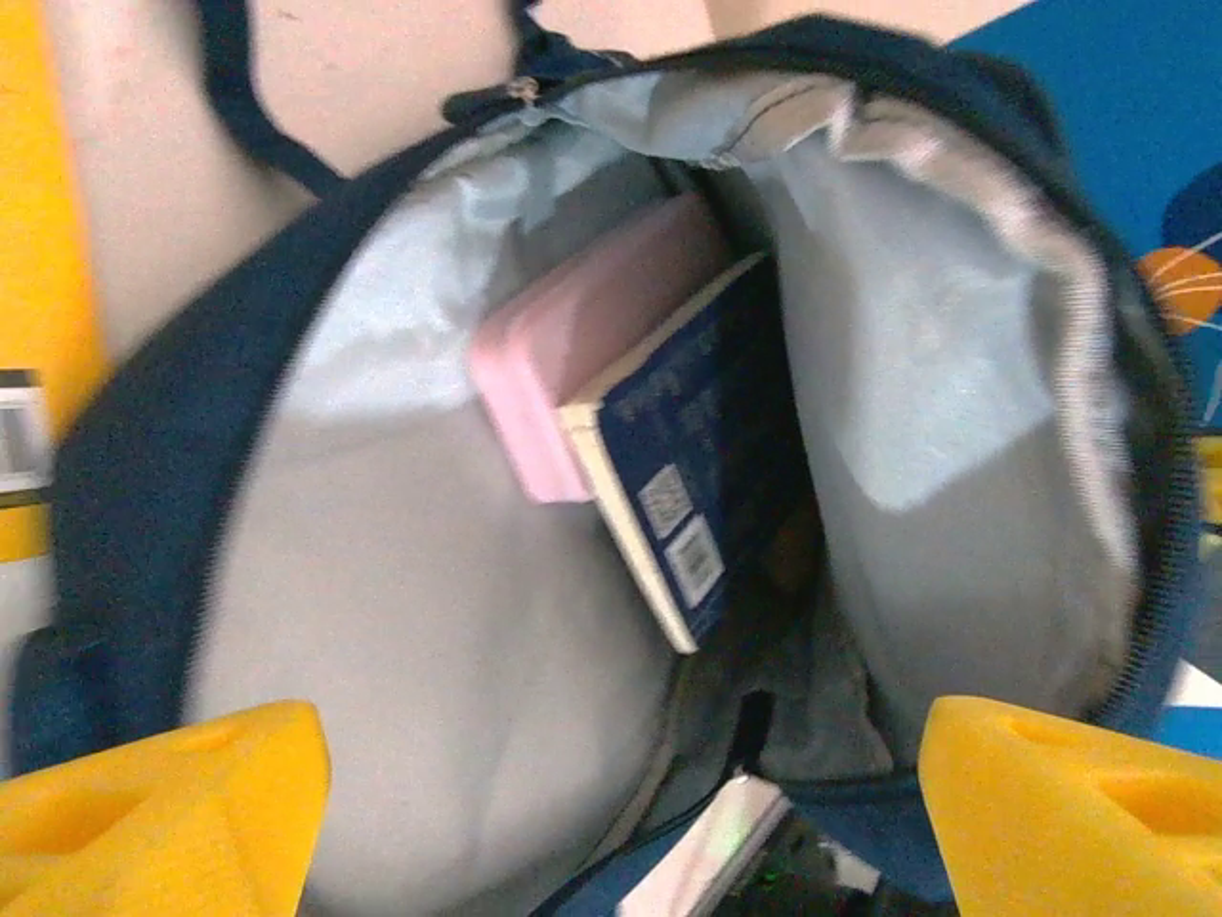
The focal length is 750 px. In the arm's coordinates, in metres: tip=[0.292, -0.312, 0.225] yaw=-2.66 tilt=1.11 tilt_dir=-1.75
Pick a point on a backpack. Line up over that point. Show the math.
Backpack: at (155, 442)
Going straight down, the gripper lands at: (88, 714)
Gap right in the picture: about -0.019 m, ignoring height (the point only appears right of the landing spot because of the viewpoint)
Gap up in the picture: about 0.063 m
Picture right, in the arm's axes = (cos(yaw), sin(yaw)) = (cos(-2.66), sin(-2.66)) = (-0.886, -0.463)
Picture up, in the arm's axes = (-sin(yaw), cos(yaw)) = (0.463, -0.886)
Move = gap right * picture right + gap up * picture up = -0.019 * (-0.886, -0.463) + 0.063 * (0.463, -0.886) = (0.046, -0.047) m
Goal = tip + move = (0.292, -0.312) + (0.046, -0.047) = (0.338, -0.359) m
Distance to move = sqrt(0.046^2 + (-0.047)^2) = 0.066 m
Lined up before moving (within 0.02 m)? 0.066 >= 0.02, so no
